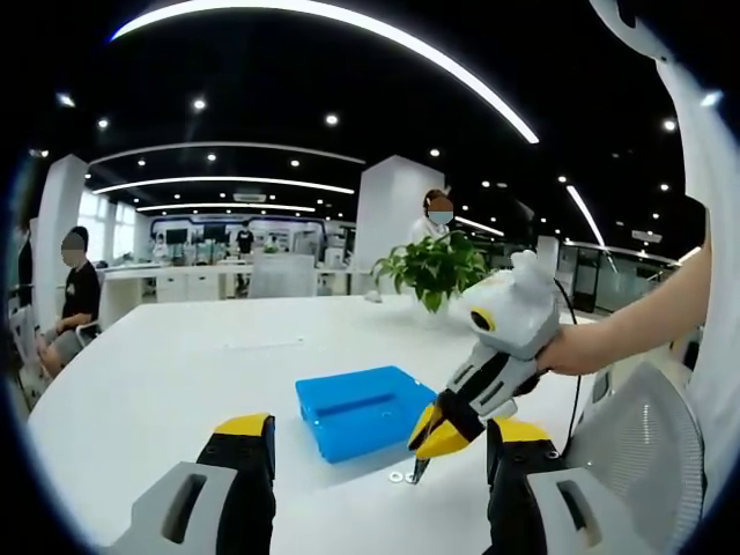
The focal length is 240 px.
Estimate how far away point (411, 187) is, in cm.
322.6
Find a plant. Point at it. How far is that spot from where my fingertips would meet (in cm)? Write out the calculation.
Where the fingertips would meet: pixel (390, 415), depth ≈ 11.6 cm
Plant: pixel (441, 266), depth ≈ 75.3 cm
Ahead = object depth − fingertip depth = 75.3 − 11.6 = 63.7 cm
Right of the fingertips ≈ 17.7 cm
Down from the fingertips ≈ -16.8 cm
Straight-line distance = √(ahead² + right² + down²) = √(63.7² + 17.7² + (-16.8)²) = 68.2 cm
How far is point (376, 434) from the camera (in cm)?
25.1
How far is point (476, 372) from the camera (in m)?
0.216
